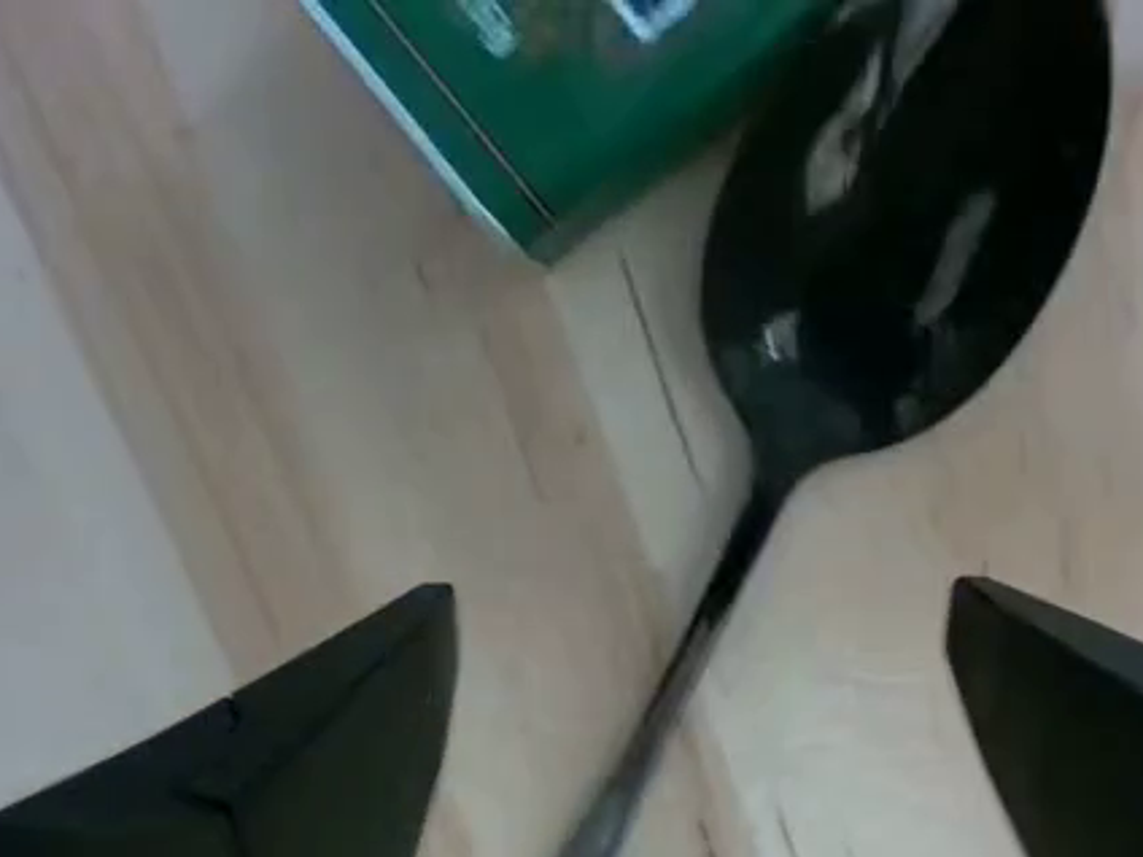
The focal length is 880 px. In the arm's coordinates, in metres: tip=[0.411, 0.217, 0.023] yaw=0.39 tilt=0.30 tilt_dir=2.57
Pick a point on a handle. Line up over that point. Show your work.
Handle: pixel (672, 704)
Spot straight below the gripper: (738, 584)
Error right in the picture ≈ -0.009 m
Error up in the picture ≈ -0.019 m
Picture right, in the arm's axes = (cos(yaw), sin(yaw)) = (cos(0.39), sin(0.39)) = (0.925, 0.380)
Picture up, in the arm's axes = (-sin(yaw), cos(yaw)) = (-0.380, 0.925)
Move = error right × picture right + error up × picture up = -0.009 × (0.925, 0.380) + (-0.019) × (-0.380, 0.925) = (-0.001, -0.021) m
Goal = tip + move = (0.411, 0.217) + (-0.001, -0.021) = (0.410, 0.196) m
Distance to move = √((-0.001)² + (-0.021)²) = 0.021 m
Lined up before moving (within 0.02 m)? 0.021 ≥ 0.02, so no
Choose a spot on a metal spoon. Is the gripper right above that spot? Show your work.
Metal spoon: pixel (915, 200)
Spot straight below the gripper: (738, 584)
Error right in the picture ≈ 0.023 m
Error up in the picture ≈ 0.053 m
Picture right, in the arm's axes = (cos(yaw), sin(yaw)) = (cos(0.39), sin(0.39)) = (0.925, 0.380)
Picture up, in the arm's axes = (-sin(yaw), cos(yaw)) = (-0.380, 0.925)
Move = error right × picture right + error up × picture up = 0.023 × (0.925, 0.380) + 0.053 × (-0.380, 0.925) = (0.001, 0.058) m
Goal = tip + move = (0.411, 0.217) + (0.001, 0.058) = (0.412, 0.275) m
Distance to move = √(0.001² + 0.058²) = 0.058 m
Lined up (within 0.02 m)? 0.058 ≥ 0.02, so no
